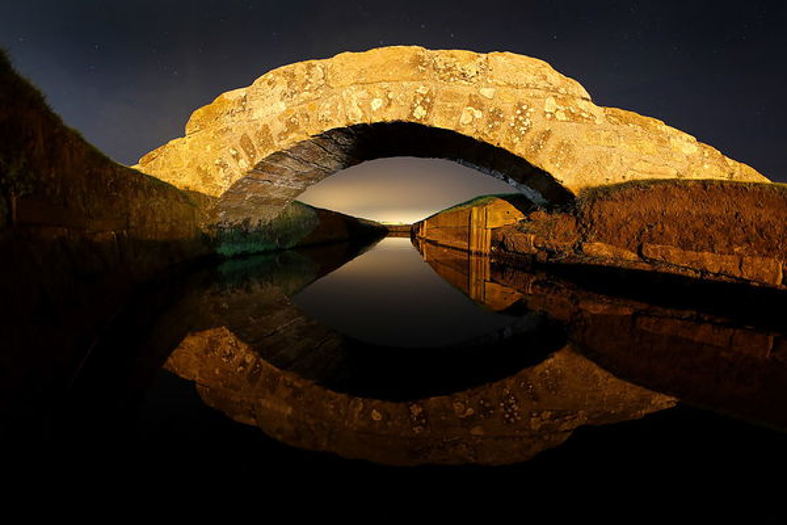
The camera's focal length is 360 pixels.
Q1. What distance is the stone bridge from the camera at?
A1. 4.7 meters.

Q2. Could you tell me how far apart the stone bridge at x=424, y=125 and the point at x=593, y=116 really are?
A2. 2.1 meters.

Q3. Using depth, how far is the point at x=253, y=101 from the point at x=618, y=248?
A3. 5.2 meters.

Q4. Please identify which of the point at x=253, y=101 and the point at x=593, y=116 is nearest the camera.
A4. The point at x=593, y=116.

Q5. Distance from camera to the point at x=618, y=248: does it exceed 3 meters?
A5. Yes.

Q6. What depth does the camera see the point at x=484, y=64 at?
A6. 4.6 meters.

